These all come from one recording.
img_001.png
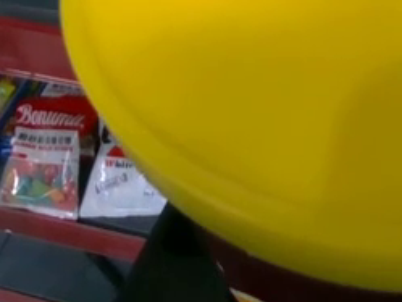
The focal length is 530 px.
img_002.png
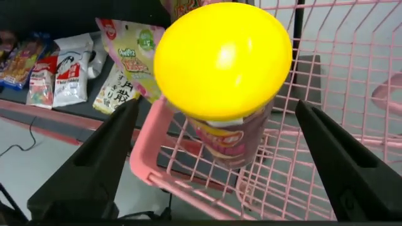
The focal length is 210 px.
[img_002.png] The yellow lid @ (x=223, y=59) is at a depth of nine centimetres.
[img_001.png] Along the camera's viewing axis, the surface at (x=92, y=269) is one hundred sixteen centimetres out.
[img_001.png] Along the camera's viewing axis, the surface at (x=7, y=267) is one hundred nineteen centimetres out.
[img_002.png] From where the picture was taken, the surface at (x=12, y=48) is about eighty-four centimetres away.
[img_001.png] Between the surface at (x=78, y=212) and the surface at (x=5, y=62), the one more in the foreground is the surface at (x=5, y=62).
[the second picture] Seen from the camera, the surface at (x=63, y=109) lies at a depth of sixty centimetres.
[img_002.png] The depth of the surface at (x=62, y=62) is sixty-one centimetres.
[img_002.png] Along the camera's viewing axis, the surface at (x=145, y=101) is fifty centimetres out.
